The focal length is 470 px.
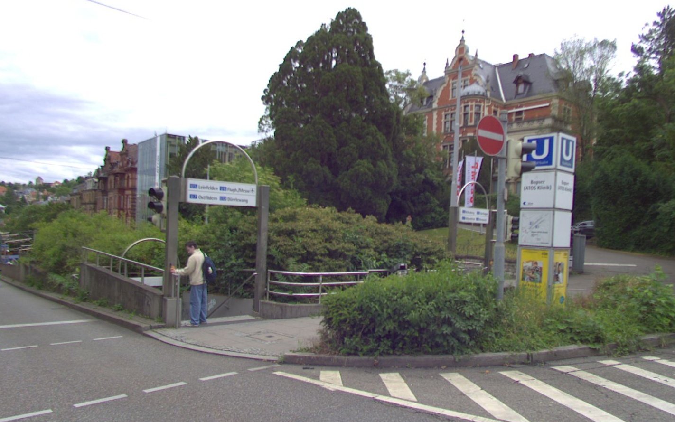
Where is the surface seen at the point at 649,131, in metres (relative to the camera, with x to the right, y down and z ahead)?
(25.74, -6.33, 38.83)

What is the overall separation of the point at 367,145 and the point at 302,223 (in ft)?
77.3

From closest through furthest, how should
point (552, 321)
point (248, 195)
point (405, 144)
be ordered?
point (552, 321) → point (248, 195) → point (405, 144)

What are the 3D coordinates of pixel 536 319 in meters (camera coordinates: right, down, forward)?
(3.05, 1.62, 7.13)

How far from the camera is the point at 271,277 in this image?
11.7 metres

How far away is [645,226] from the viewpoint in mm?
31207

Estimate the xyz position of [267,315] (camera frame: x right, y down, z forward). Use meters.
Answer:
(-1.62, 2.36, 10.90)

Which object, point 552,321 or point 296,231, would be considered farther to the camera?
point 296,231

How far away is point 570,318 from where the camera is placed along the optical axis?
23.2 feet

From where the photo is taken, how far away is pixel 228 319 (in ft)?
40.7

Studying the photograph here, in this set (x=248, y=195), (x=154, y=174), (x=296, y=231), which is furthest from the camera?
(x=154, y=174)

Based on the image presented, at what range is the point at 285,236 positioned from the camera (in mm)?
12083

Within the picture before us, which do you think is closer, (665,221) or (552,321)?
(552,321)

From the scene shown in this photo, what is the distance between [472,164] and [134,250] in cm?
2780

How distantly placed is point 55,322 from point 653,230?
33.6 meters

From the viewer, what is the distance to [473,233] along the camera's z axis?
39.3 metres

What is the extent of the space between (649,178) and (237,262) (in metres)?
29.2

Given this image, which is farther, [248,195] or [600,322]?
[248,195]

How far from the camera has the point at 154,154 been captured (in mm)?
74288

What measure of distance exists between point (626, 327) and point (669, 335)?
79 centimetres

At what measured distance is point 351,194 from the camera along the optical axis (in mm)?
40220

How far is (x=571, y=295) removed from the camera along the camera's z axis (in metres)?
7.23

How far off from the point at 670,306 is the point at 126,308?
11408 mm
